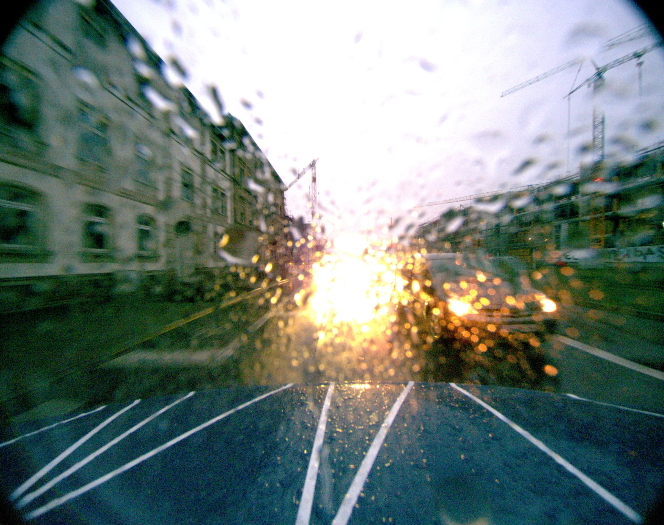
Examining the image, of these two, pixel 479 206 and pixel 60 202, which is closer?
pixel 60 202

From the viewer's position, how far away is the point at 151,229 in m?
12.5

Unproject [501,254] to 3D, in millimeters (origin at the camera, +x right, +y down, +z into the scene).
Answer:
(51777, -3237, 71921)

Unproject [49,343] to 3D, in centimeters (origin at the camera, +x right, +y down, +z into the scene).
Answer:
(-581, 160, 477)

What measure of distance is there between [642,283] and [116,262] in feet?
89.7

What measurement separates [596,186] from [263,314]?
191 feet

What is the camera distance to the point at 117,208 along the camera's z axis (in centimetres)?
1039

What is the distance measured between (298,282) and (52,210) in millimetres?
22191

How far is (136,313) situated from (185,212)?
31.1ft

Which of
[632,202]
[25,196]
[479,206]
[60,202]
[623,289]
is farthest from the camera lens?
[479,206]

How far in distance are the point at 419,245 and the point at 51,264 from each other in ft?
102

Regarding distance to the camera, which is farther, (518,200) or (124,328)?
(518,200)

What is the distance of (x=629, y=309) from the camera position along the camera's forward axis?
6.11 metres

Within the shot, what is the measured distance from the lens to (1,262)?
6.83 meters

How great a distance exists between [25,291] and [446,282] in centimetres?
1283

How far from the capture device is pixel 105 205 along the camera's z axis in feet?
32.5

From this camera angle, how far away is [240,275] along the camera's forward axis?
22.5 meters

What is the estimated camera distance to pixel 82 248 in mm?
8961

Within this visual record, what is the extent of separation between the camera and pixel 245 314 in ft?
24.8

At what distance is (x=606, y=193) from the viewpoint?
3938 centimetres

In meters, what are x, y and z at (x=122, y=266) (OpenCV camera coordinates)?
(-9.59, 0.09, 10.63)

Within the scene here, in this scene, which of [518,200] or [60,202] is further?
[518,200]

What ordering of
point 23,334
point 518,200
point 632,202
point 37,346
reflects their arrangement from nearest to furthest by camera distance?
point 37,346 < point 23,334 < point 632,202 < point 518,200
